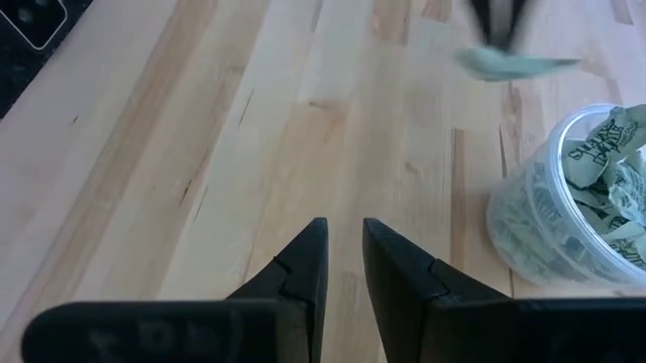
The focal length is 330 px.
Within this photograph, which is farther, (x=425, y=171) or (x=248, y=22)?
(x=248, y=22)

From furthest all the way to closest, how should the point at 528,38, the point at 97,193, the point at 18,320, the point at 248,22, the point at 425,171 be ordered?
the point at 528,38, the point at 248,22, the point at 425,171, the point at 97,193, the point at 18,320

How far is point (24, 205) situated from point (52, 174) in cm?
2.3

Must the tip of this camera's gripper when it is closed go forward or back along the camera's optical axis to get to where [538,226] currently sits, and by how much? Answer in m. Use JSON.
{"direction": "forward", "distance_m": 0.071}

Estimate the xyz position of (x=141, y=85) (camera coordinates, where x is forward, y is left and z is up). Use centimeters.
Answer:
(24.5, 13.5, 7.1)

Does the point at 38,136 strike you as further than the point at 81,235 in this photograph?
Yes

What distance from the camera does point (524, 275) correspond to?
219 millimetres

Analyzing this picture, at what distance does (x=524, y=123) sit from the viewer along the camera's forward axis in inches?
11.30

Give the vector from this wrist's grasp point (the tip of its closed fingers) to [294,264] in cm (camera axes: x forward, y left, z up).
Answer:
(-3.7, 1.7, 0.0)

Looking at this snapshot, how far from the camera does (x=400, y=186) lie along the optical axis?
0.242 m

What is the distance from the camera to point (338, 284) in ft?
0.677

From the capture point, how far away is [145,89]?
0.244 meters

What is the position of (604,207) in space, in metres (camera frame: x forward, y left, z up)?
(0.174, -0.151, -0.015)

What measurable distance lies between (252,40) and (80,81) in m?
0.133

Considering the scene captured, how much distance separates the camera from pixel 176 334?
36 millimetres

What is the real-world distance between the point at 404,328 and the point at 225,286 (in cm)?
14.9

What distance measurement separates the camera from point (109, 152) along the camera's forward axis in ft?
0.721

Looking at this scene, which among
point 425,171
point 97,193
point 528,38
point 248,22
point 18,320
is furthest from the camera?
point 528,38

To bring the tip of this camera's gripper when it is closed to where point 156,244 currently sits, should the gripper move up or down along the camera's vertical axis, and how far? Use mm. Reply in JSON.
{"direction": "down", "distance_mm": 21}

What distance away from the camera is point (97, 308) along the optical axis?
1.39 inches

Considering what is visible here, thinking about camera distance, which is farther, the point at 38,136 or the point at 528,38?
the point at 528,38

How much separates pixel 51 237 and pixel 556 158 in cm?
28.5

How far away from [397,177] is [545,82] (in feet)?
0.643

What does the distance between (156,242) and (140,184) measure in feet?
0.138

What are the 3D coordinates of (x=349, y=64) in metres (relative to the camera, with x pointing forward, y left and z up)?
(0.285, -0.024, 0.100)

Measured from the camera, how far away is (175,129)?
234 millimetres

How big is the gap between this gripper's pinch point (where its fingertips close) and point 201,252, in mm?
128
